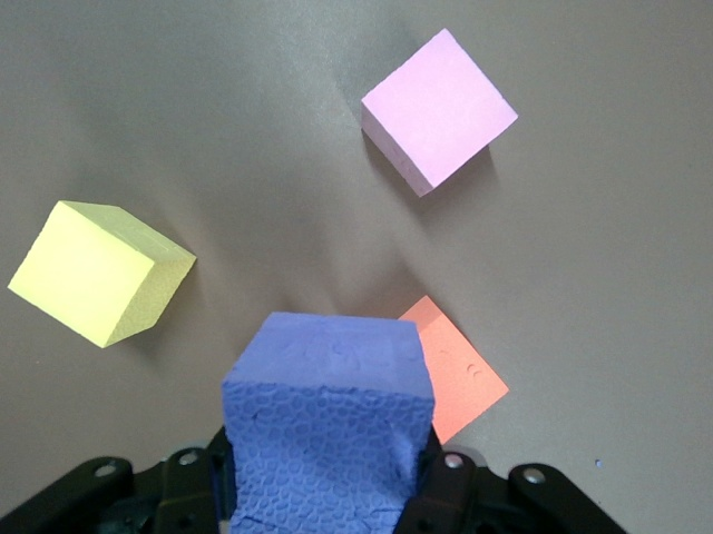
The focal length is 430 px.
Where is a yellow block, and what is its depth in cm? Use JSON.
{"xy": [97, 269], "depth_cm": 23.8}
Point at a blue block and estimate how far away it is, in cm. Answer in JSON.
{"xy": [328, 395], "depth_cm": 11.5}
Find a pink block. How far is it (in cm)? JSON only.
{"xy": [437, 111], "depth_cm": 23.1}
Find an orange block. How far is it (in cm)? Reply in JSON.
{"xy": [466, 384], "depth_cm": 24.2}
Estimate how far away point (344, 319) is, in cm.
16.8
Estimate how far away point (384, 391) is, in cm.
11.5
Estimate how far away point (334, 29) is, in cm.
28.4
